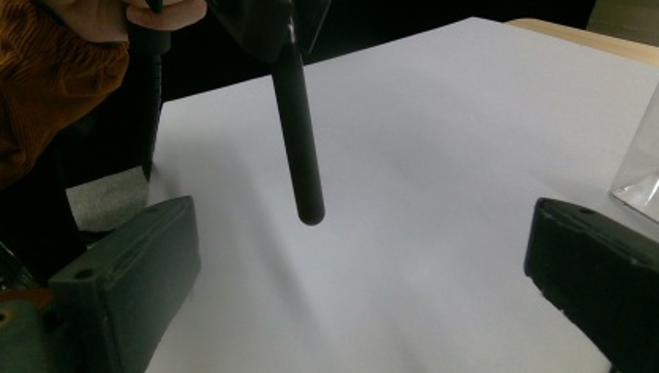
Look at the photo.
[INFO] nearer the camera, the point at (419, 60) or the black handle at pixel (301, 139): The black handle at pixel (301, 139).
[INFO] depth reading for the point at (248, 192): 28.9 cm.
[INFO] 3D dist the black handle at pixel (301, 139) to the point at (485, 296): 13.3 cm.
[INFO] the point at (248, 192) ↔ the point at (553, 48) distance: 39.1 cm.
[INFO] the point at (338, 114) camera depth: 36.6 cm.
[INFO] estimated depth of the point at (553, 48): 40.3 cm.
